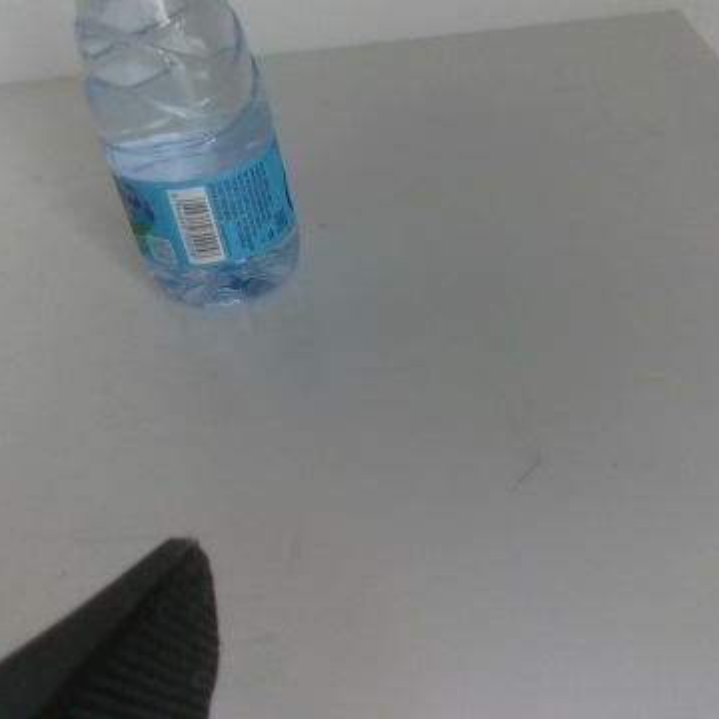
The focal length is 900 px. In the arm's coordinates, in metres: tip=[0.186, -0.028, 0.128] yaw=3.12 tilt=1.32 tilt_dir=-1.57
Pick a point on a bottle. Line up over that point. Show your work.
Bottle: at (172, 86)
Spot straight below the gripper: below the picture
Gap right in the picture: about -0.103 m
Gap up in the picture: about 0.245 m
Picture right, in the arm's axes = (cos(yaw), sin(yaw)) = (cos(3.12), sin(3.12)) = (-1.000, 0.022)
Picture up, in the arm's axes = (-sin(yaw), cos(yaw)) = (-0.022, -1.000)
Move = gap right * picture right + gap up * picture up = -0.103 * (-1.000, 0.022) + 0.245 * (-0.022, -1.000) = (0.098, -0.247) m
Goal = tip + move = (0.186, -0.028) + (0.098, -0.247) = (0.284, -0.275) m
Distance to move = sqrt(0.098^2 + (-0.247)^2) = 0.266 m
Already lined up (within 0.02 m)? 0.266 >= 0.02, so no
